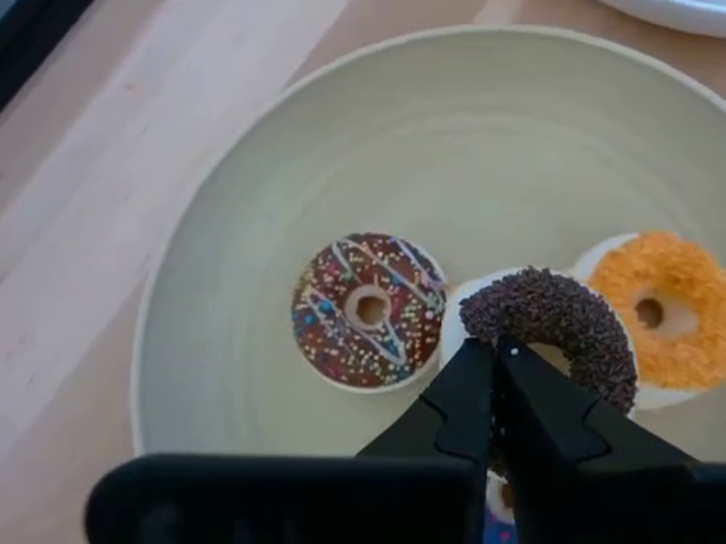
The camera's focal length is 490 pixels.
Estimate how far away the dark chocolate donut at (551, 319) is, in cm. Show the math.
Physical size ≈ 3.7 cm
Opposite edges: (486, 288), (634, 365)
Size in pixels = √((634 − 486)² + (365 − 288)²) = 167 px
Depth = focal length × physical size / size in pixels = 490 × 3.7 / 167 = 10.9 cm
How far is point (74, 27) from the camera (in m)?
0.193
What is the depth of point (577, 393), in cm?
7.7
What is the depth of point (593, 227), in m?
0.154
